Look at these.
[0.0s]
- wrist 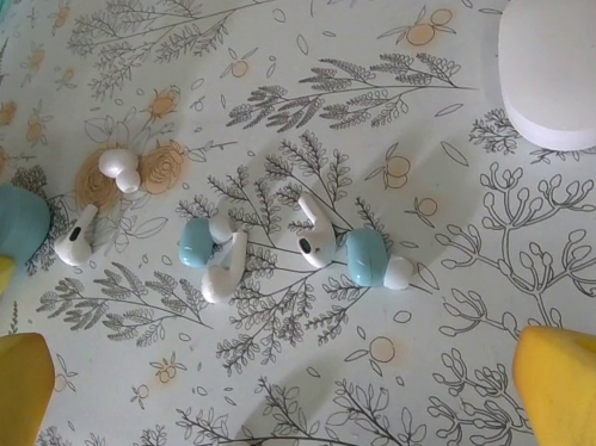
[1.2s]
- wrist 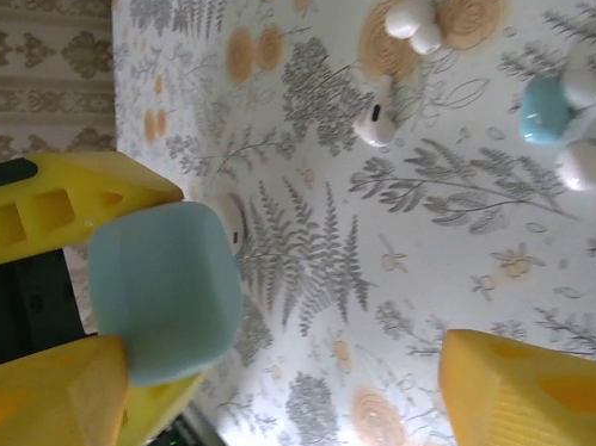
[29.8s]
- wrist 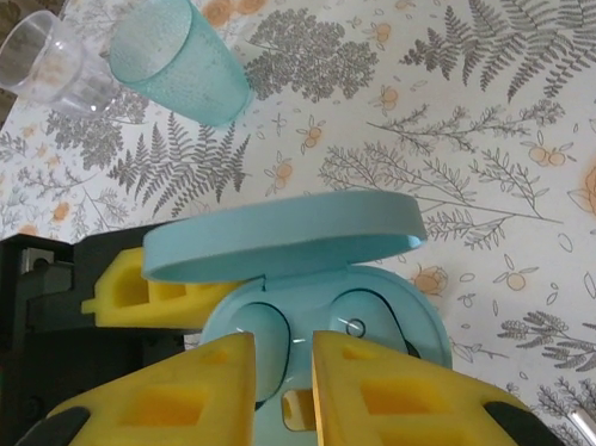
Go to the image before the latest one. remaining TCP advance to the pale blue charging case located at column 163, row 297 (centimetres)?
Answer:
0.9 centimetres
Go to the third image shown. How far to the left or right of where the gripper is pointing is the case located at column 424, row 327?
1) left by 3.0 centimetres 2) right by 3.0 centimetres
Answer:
2
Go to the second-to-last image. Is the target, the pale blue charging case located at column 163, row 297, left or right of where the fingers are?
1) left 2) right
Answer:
1
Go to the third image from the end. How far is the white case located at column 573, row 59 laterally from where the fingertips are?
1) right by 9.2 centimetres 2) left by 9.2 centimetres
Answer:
1
